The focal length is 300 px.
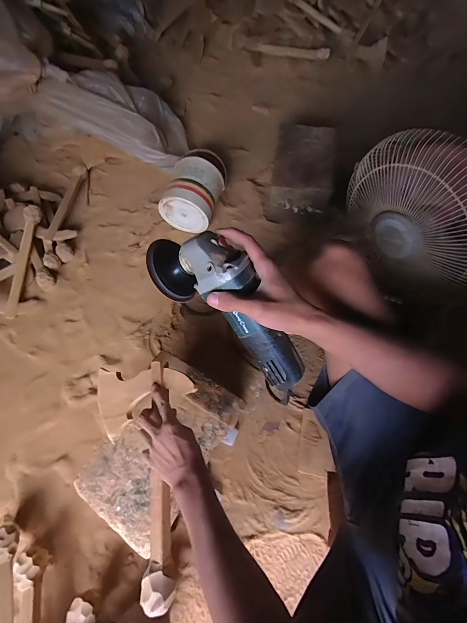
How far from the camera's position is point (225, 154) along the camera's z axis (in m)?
1.204

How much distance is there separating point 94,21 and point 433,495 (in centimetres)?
205.0

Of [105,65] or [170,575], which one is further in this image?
[105,65]

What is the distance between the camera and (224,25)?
131.3cm

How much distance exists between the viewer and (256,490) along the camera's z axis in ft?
2.358

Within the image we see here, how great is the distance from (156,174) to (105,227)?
293 mm

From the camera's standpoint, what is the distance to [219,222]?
3.646 feet

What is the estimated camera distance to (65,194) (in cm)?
110.8

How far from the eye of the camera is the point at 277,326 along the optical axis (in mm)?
384

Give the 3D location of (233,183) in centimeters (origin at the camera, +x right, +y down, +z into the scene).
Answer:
(-0.1, -51.4, 118.8)

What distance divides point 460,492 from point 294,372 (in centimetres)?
21.0

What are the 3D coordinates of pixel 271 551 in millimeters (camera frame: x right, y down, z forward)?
(82, 523, 669)

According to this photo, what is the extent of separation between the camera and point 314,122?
1691 mm

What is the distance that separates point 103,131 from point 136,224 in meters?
0.336

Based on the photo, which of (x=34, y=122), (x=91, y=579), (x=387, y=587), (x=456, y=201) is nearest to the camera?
(x=387, y=587)

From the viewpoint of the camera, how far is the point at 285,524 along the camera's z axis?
68.4 centimetres

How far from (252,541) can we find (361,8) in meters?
1.959

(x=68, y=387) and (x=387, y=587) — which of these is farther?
(x=68, y=387)

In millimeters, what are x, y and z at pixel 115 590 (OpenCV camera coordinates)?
(-250, 585, 641)

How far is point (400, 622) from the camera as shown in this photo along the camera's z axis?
0.295 m

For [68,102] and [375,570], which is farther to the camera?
[68,102]

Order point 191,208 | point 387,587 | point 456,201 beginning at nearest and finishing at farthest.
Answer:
1. point 387,587
2. point 456,201
3. point 191,208

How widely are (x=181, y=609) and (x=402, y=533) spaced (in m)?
0.570
